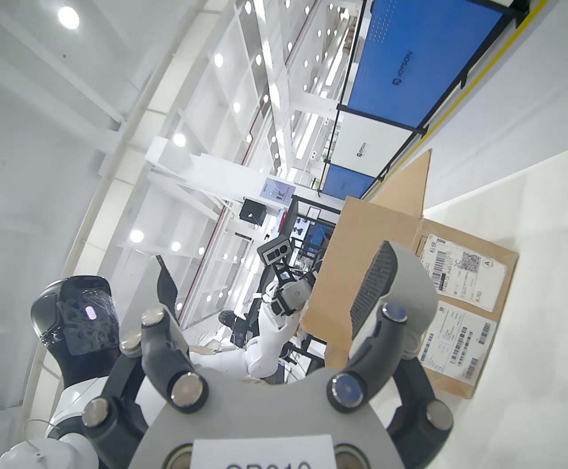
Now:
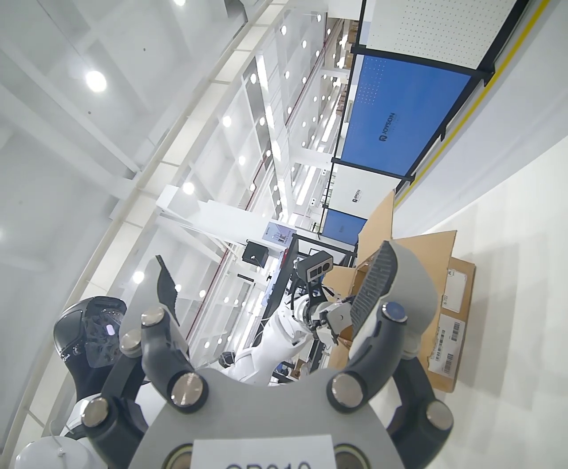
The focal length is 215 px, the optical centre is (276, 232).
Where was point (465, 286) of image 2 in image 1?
[504, 280]
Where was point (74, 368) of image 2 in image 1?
[58, 354]
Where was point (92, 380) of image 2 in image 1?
[79, 367]
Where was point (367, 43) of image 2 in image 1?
out of view
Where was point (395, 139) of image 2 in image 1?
[409, 85]
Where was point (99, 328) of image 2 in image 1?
[78, 313]
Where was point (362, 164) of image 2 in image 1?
[371, 113]
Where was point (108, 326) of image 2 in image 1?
[88, 308]
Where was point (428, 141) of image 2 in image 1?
[447, 88]
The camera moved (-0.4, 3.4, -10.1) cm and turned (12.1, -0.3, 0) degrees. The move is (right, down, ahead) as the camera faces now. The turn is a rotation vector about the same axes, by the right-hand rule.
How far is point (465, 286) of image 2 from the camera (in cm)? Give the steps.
Same point in image 1: (504, 280)
Lens distortion: too large to triangulate
Depth ≈ 36.7 cm
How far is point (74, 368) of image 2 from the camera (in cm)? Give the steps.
Same point in image 1: (58, 354)
Lens distortion: too large to triangulate
Depth ≈ 49.0 cm
